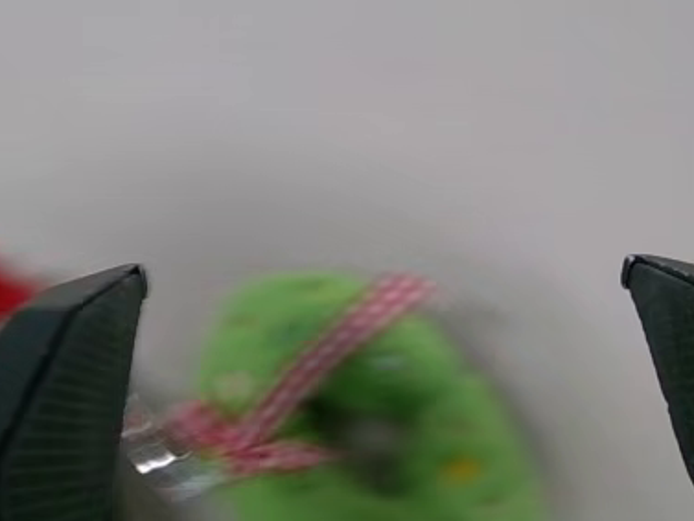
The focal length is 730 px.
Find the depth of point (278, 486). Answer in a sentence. Along the camera's viewing axis, point (278, 486) is 15.3 cm out.
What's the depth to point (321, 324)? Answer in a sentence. The camera is separated from point (321, 324) by 16.3 cm.
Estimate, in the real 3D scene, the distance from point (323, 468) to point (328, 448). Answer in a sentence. Measured point to point, point (323, 468) and point (328, 448) are 0.5 cm apart.
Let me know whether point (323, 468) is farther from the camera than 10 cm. Yep
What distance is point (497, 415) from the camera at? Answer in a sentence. Point (497, 415) appears at a camera distance of 16.1 cm.
